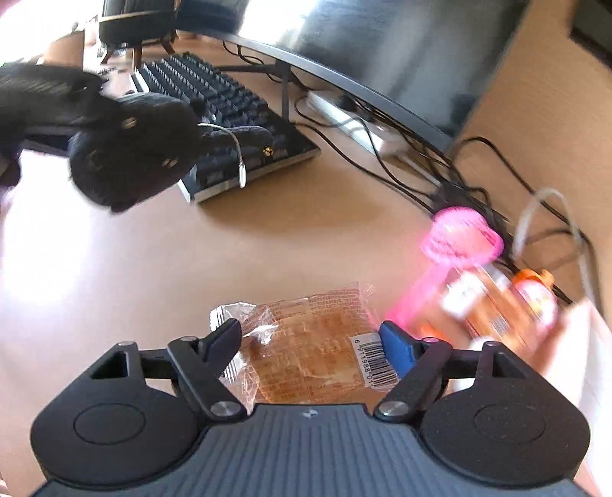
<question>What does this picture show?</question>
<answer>A gripper's dark fingers are around a clear-wrapped, orange-brown package on a tabletop cluttered with other items.</answer>
<question>am i right that the desk seen at column 191, row 267 is further from camera than the keyboard seen at column 229, row 114
True or false?</question>
<answer>False.</answer>
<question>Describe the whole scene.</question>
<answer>In the foreground, a dark gripper is positioned around a plastic-wrapped package with a barcode label. Behind it on the light brown surface are computer equipment, tangled cables, a bright pink item and some other colourful objects. Another dark mechanical-looking object reaches in from the left.</answer>
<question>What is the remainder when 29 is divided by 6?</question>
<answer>The remainder is 5</answer>
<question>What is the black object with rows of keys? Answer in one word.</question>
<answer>Keyboard</answer>
